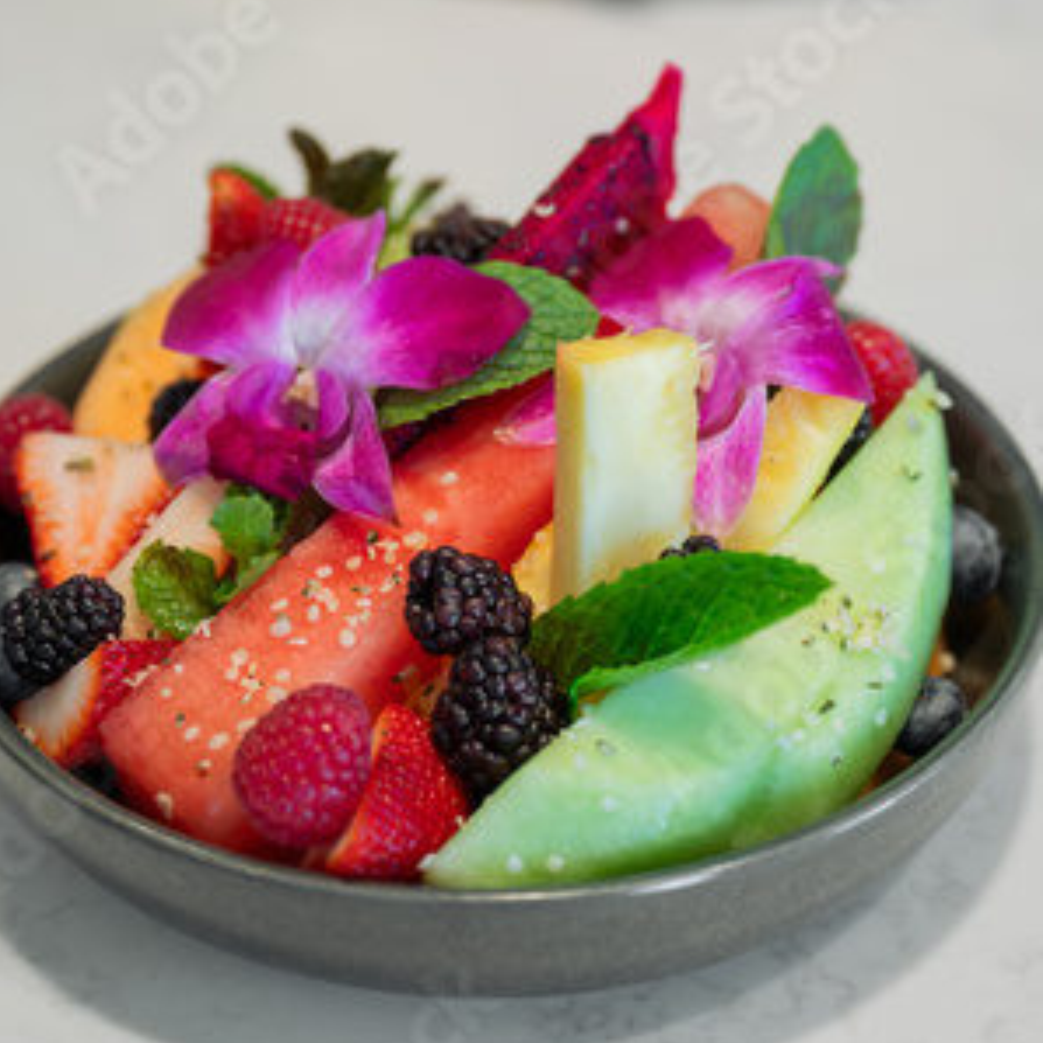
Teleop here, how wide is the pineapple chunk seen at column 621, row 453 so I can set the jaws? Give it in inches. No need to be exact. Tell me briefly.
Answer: 1 inch
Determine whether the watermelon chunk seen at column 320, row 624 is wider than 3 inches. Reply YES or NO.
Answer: NO
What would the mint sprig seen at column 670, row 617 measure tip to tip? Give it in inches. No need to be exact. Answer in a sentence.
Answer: It's about 2 inches long.
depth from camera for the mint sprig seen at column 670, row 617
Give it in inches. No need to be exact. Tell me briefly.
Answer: Somewhere near 21 inches.
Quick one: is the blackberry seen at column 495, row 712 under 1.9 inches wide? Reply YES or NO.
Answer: YES
